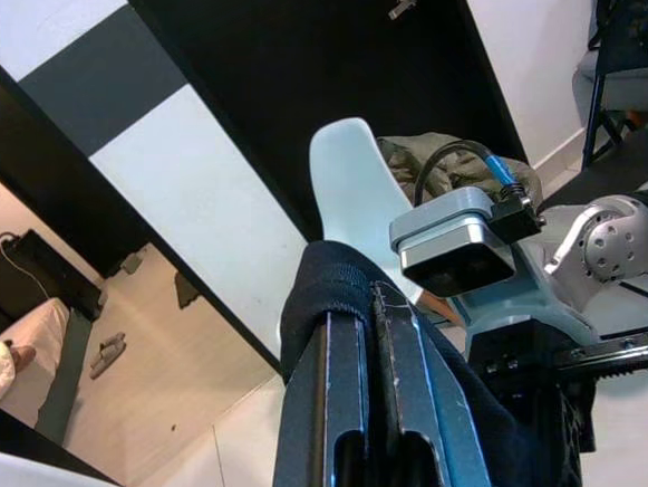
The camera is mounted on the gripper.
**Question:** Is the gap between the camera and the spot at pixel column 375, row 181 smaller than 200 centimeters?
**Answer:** Yes.

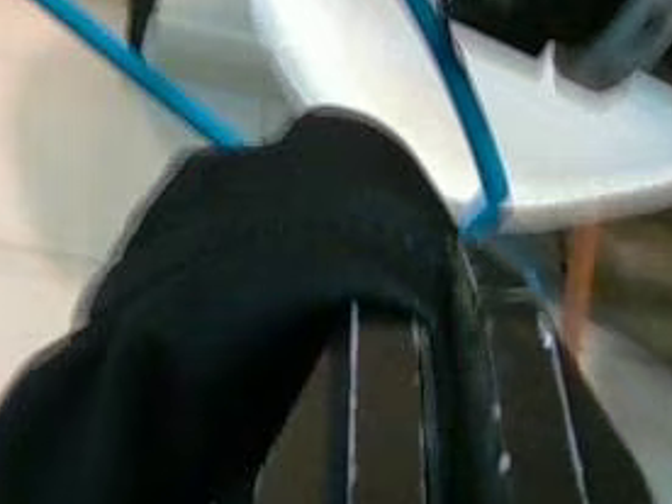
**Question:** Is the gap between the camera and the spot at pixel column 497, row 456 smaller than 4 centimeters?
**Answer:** No.

